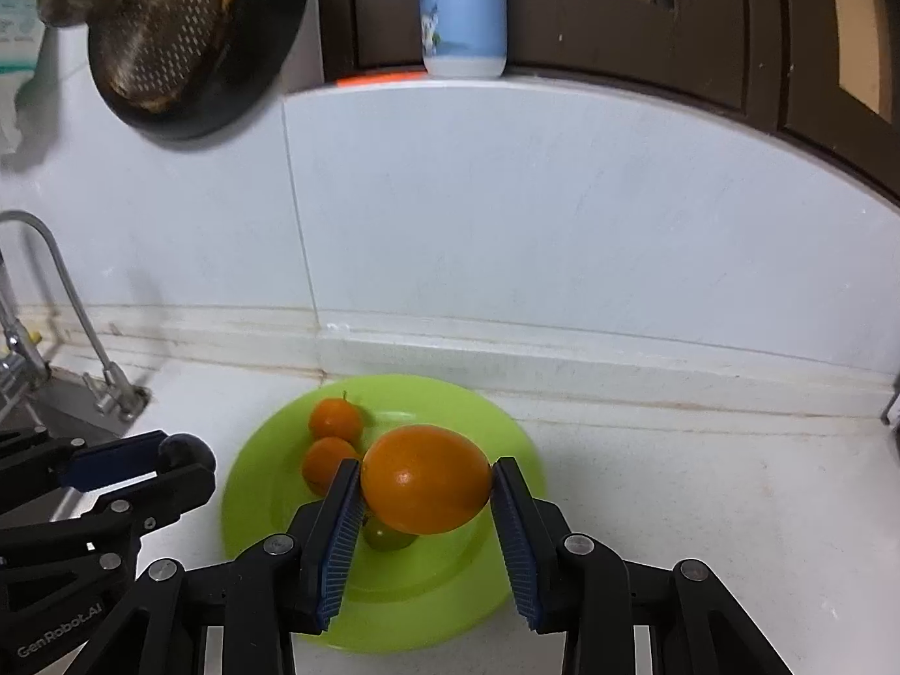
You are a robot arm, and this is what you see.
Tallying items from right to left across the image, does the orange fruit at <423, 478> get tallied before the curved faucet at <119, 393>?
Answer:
yes
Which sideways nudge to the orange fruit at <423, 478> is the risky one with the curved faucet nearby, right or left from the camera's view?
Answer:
left
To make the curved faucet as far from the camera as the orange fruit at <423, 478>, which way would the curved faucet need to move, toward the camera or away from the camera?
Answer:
toward the camera
